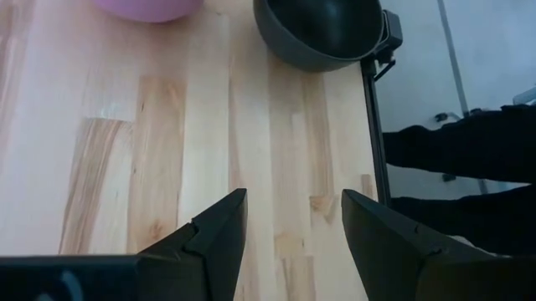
Question: Scanning sideways across the image, starting from which edge, left or right, would the pink bowl at (157,15) turn up later?
Answer: Right

Question: Which side of the frame, right or left, holds the pink bowl at (157,15)?
Answer: Left

